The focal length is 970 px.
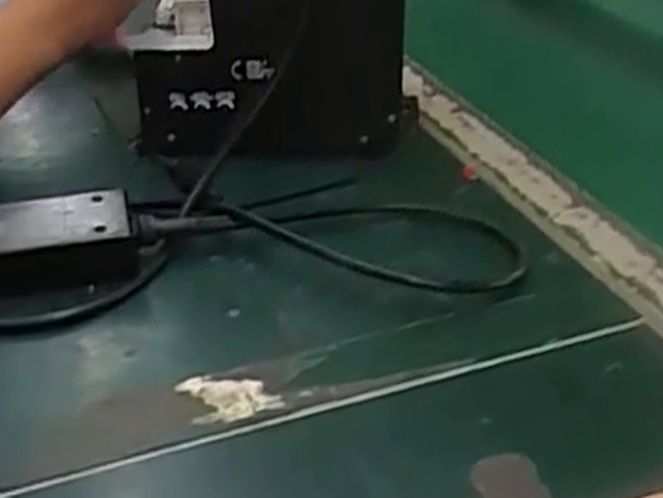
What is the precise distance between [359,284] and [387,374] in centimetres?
6.6

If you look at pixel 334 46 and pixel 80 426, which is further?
pixel 334 46

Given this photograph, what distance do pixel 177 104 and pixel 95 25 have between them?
0.095m

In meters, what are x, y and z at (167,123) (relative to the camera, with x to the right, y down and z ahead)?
(-0.114, -0.087, 0.660)

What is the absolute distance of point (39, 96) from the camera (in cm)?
72.0

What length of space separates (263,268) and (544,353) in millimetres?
165

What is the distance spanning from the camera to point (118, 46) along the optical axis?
2.517 ft

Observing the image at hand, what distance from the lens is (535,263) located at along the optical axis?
0.556 meters

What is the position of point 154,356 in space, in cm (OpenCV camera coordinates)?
(-8.9, 5.4, 48.6)

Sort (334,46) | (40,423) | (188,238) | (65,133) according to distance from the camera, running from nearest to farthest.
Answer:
(40,423) → (188,238) → (334,46) → (65,133)

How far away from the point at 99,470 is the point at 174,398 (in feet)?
0.170

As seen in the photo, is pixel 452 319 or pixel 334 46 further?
pixel 334 46

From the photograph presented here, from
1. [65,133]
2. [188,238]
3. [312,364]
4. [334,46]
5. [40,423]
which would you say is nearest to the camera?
[40,423]

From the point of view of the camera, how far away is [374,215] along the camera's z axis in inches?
23.57

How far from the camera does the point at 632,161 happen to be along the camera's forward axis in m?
1.512

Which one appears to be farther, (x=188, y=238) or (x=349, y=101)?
(x=349, y=101)

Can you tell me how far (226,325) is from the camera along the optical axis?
511 millimetres

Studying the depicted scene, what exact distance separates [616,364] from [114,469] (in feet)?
0.816

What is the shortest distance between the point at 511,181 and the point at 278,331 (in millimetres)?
214

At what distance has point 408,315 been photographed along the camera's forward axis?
1.689 ft

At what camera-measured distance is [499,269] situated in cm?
54.5

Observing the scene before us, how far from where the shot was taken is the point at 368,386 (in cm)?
47.6

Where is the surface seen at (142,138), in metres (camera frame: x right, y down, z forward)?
(-0.132, -0.077, 0.667)
